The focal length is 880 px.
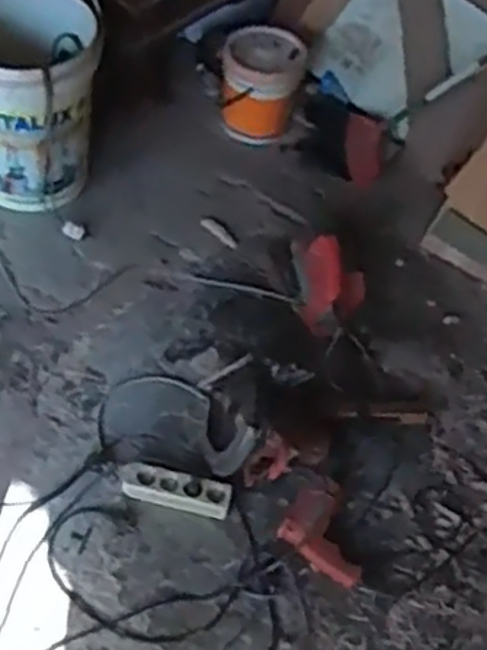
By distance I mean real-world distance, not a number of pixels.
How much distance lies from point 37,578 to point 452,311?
1072mm

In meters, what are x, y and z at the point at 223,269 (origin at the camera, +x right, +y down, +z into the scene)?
(-0.048, -0.119, 2.060)

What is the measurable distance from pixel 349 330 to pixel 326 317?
14.5 centimetres

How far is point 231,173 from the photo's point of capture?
2.23m

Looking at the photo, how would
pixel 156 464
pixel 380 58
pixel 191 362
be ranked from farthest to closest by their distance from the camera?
pixel 380 58 → pixel 191 362 → pixel 156 464

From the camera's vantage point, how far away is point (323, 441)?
171.7cm

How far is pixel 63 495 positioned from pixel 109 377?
0.31 meters

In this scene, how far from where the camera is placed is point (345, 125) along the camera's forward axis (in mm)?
2338

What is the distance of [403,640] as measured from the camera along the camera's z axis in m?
1.47

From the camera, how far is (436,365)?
6.255 ft

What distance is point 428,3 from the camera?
2.41 meters

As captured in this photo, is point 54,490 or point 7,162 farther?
point 7,162

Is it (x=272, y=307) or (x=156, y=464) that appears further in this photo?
(x=272, y=307)

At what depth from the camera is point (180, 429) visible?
5.556ft

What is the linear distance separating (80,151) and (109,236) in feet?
0.61

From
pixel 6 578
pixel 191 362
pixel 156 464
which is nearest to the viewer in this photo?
pixel 6 578

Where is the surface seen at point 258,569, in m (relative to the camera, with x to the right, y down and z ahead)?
(0.028, 0.431, 1.521)

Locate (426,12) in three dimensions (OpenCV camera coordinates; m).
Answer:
(0.445, -0.753, 2.403)

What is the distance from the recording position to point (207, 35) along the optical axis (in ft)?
7.98

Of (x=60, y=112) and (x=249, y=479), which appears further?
(x=60, y=112)

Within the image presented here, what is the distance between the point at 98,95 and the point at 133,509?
3.488 ft

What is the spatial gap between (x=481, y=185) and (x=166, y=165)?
728 mm

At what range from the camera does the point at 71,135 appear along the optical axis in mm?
1943
